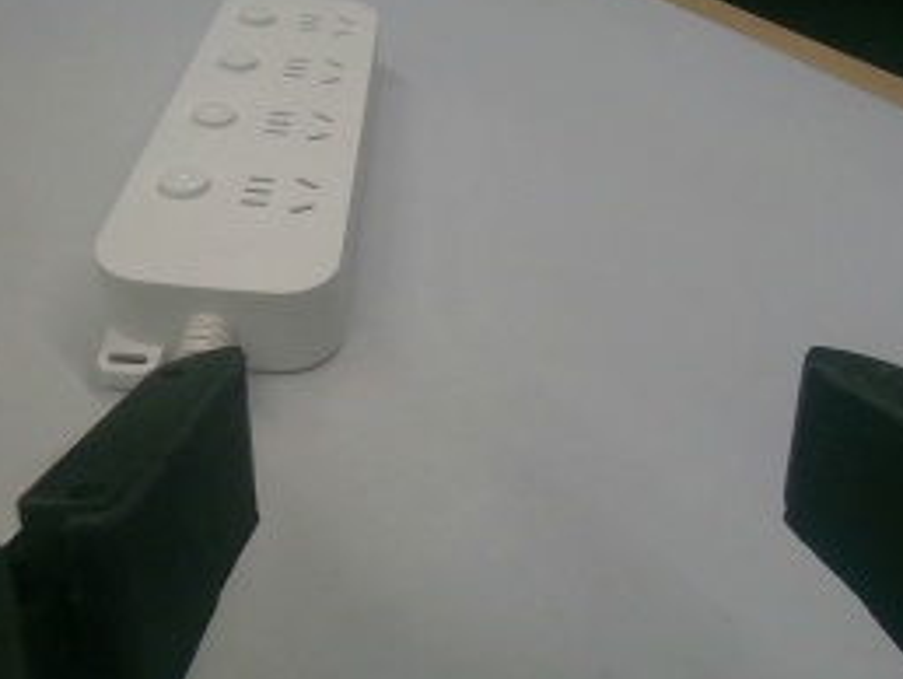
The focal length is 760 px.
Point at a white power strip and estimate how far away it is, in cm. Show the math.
Location: (222, 243)
Edge pixels: (131, 181), (350, 205)
Span in pixels = √((350 − 131)² + (205 − 181)²) = 220 px
Actual span ≈ 6.7 cm
Depth = focal length × actual span / span in pixels = 760 × 6.7 / 220 = 23.1 cm
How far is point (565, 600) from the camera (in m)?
0.18
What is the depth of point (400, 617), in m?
0.18
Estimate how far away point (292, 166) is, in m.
0.24
